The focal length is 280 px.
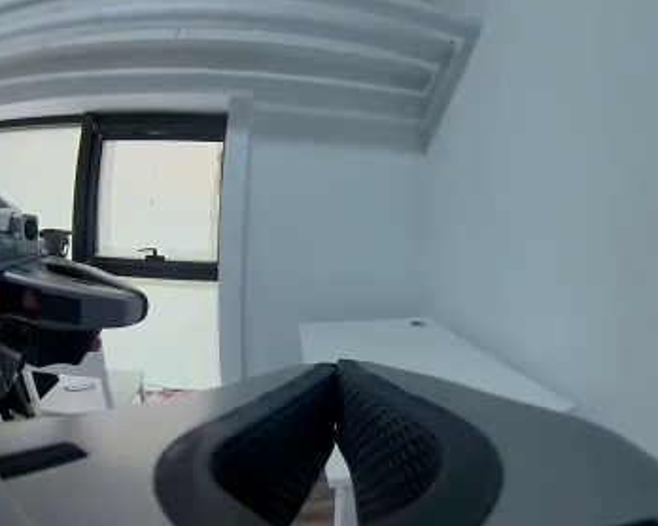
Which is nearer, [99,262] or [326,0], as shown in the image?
[326,0]

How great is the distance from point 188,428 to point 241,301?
132.1cm

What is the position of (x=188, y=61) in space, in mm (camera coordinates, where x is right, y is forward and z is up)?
(-713, 1112, 963)

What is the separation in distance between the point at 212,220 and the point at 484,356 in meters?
1.460

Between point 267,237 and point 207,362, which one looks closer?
point 267,237

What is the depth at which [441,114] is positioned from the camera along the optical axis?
121.2 cm

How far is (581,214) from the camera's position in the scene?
568mm

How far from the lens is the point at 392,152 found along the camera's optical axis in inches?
54.77

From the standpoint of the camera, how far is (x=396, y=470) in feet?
0.243

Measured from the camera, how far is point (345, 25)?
940mm

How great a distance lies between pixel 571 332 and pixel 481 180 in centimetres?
62.8

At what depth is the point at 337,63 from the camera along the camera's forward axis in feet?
4.045

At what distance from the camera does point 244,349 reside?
137.8 centimetres

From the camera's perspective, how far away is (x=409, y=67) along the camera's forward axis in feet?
4.065

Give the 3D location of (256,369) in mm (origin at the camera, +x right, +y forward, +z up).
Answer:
(-366, 1409, -544)

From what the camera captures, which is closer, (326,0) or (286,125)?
(326,0)

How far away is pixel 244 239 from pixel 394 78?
1163mm

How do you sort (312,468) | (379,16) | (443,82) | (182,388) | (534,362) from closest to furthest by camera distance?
(312,468) < (534,362) < (379,16) < (443,82) < (182,388)

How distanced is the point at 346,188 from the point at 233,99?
0.706 metres

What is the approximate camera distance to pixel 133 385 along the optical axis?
1.146 m

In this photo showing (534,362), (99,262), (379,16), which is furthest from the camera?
(99,262)

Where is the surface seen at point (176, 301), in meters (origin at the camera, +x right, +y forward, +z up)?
(-0.883, 1.575, -0.242)

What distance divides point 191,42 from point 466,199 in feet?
4.754
